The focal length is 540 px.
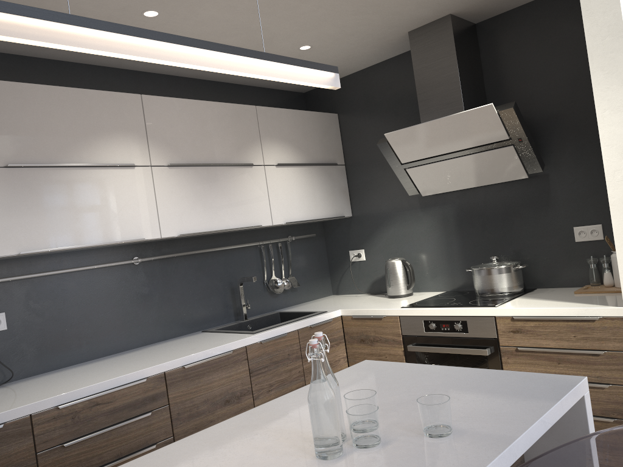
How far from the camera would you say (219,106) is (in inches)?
131

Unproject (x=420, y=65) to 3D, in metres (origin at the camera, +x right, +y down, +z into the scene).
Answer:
(0.66, -1.01, 3.26)

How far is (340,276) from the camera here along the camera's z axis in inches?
168

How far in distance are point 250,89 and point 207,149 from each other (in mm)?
928

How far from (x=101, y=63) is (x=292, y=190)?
1406mm

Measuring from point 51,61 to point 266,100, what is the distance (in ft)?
5.11

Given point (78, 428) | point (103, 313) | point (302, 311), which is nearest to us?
point (78, 428)

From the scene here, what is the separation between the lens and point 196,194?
10.3 feet

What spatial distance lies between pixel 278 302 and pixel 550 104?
219cm

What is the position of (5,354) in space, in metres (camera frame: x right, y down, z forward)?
(-1.49, 0.59, 2.62)

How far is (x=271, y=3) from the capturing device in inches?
103

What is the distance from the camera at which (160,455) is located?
1386 mm

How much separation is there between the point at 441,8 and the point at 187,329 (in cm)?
240

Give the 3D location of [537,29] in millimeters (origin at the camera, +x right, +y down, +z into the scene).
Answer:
(1286, -1161, 3070)

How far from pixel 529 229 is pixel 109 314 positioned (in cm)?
248

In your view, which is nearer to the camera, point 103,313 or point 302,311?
point 103,313

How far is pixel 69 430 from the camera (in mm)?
2229

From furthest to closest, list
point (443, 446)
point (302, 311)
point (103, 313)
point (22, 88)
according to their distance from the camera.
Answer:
point (302, 311) > point (103, 313) > point (22, 88) > point (443, 446)

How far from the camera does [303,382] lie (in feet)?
10.5

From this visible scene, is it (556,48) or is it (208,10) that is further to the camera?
(556,48)

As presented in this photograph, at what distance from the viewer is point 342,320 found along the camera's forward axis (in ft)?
11.6

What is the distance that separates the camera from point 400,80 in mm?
3725

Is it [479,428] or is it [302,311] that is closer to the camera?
[479,428]
